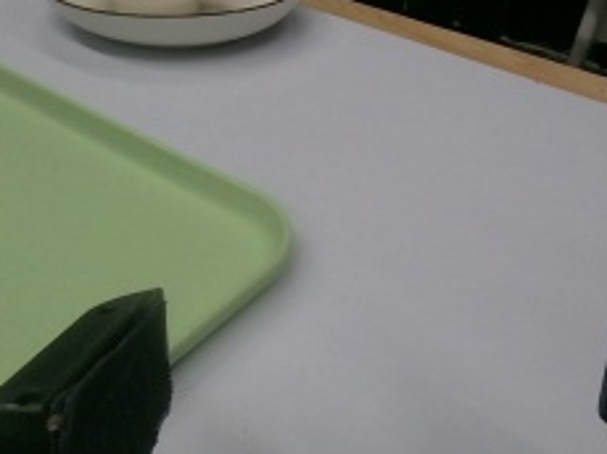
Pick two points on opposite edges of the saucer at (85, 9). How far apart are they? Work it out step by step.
Real size: about 13.7 cm
Edges: (59, 14), (286, 14)
Apparent size = 286 - 59 = 227 px
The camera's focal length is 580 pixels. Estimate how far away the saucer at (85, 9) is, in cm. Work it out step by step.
Depth = focal length * real size / apparent size = 580 * 13.7 / 227 = 35.0 cm
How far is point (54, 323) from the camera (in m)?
0.197
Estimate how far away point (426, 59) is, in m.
0.384
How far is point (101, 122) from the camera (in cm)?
27.5
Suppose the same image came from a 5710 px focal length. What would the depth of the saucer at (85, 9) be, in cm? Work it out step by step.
Depth = focal length * real size / apparent size = 5710 * 13.7 / 227 = 344.6 cm
